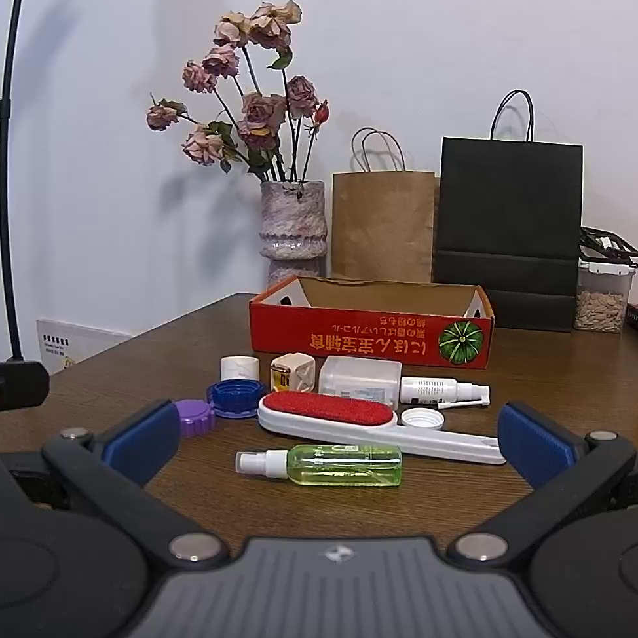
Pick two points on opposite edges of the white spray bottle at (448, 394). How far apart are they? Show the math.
Physical size ~ 9.9 cm
Opposite edges: (399, 394), (490, 394)
Size in the image = 490 - 399 = 91 px
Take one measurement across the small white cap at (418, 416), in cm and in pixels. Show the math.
Physical size ~ 4.3 cm
Opposite edges: (400, 414), (444, 421)
Size in the image = sqrt((444 - 400)**2 + (421 - 414)**2) = 45 px
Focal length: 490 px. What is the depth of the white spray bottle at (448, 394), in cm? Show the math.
Depth = focal length * physical size / size in the image = 490 * 9.9 / 91 = 53.3 cm
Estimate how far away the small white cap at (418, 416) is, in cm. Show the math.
Depth = focal length * physical size / size in the image = 490 * 4.3 / 45 = 46.8 cm
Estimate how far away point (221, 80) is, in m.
1.005
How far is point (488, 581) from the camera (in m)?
0.049
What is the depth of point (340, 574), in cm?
5.1
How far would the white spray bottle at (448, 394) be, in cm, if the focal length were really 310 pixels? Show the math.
Depth = focal length * physical size / size in the image = 310 * 9.9 / 91 = 33.7 cm
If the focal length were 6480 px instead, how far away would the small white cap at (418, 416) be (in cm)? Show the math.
Depth = focal length * physical size / size in the image = 6480 * 4.3 / 45 = 619.2 cm
